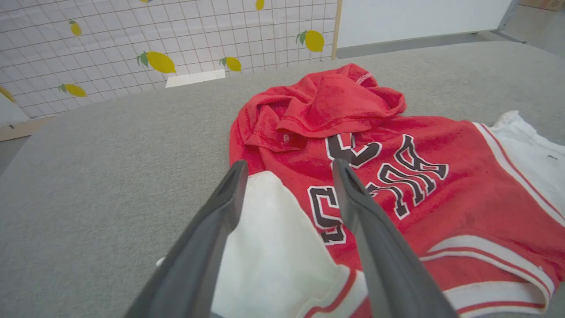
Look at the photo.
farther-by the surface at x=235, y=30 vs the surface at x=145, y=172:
52.0 cm
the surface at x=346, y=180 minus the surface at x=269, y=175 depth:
-9.4 cm
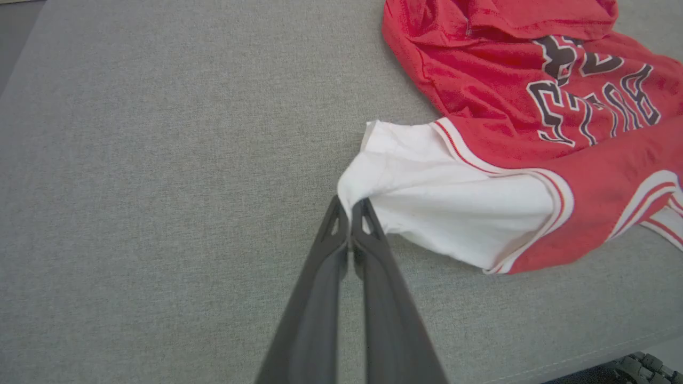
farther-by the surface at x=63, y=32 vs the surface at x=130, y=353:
8.3 cm
